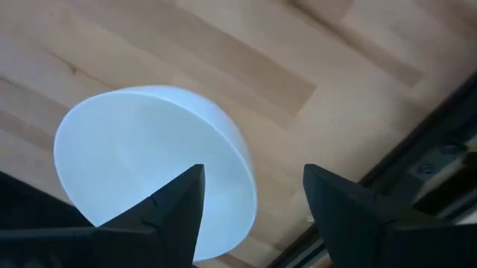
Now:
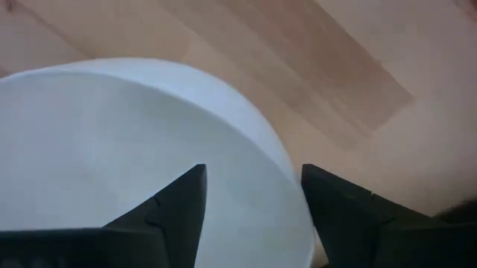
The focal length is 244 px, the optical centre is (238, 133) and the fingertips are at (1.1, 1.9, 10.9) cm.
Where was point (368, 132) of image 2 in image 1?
[294, 116]
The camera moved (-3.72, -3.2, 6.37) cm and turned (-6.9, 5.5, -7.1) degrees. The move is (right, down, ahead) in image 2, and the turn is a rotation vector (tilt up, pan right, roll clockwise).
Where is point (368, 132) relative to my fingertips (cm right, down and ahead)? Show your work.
Match in image 1: (294, 116)
Lens distortion: small
Without the rotation = (294, 116) rotated by (6.9, -5.5, 7.1) degrees = (274, 92)
Disparity in x = 274 - 368 = -94 px
Pixels from centre = 274 - 238 = 36 px
Depth = (focal length × move right - pixels from centre × move ahead) / disparity = (244 × (-3.72) - 36 × 6.37) / (-94) = (-907.68 - 229.32) / (-94) = -1137 / (-94) = 12.1 cm
Right of the camera = (x - centre x) × depth / focal length = (368 - 238) × 12.1 / 244 = 6.4 cm
Down from the camera = (y - centre y) × depth / focal length = (132 - 133) × 12.1 / 244 = 0.0 cm
From the fingertips = (right, down, depth) - fingertips = (6.4, 0.0, 12.1) - (1.1, 1.9, 10.9) = (5.3, -1.9, 1.2) cm
Between the fingers? no
